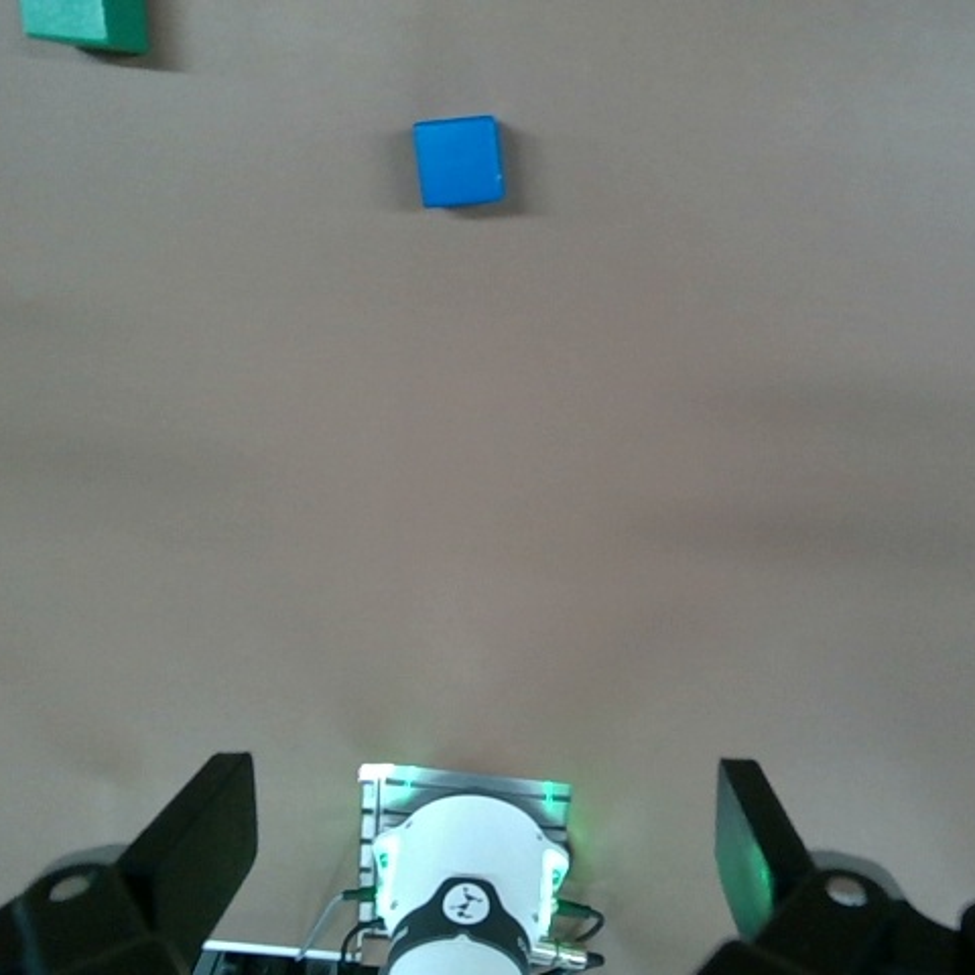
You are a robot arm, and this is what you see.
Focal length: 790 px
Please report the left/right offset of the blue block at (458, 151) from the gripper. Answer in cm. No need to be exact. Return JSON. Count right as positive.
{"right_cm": -4}
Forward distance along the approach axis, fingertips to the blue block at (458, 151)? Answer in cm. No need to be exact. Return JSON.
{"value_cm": 34}
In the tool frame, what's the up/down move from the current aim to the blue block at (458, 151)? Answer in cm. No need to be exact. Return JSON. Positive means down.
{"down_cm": -23}
